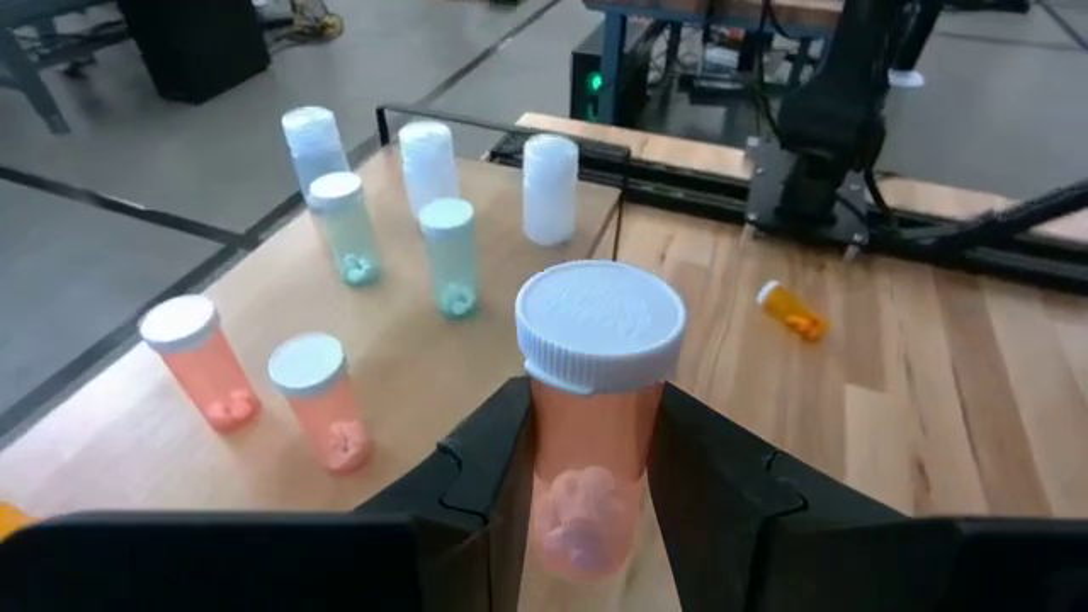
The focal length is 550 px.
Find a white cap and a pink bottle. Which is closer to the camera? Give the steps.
White cap: pixel (599, 313), depth ~ 8.7 cm
Pink bottle: pixel (179, 325), depth ~ 21.3 cm
Comparison: 8.7 < 21.3
Closer to the camera: white cap
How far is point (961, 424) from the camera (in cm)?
42.8
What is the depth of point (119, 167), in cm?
241.4
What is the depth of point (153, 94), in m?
2.96
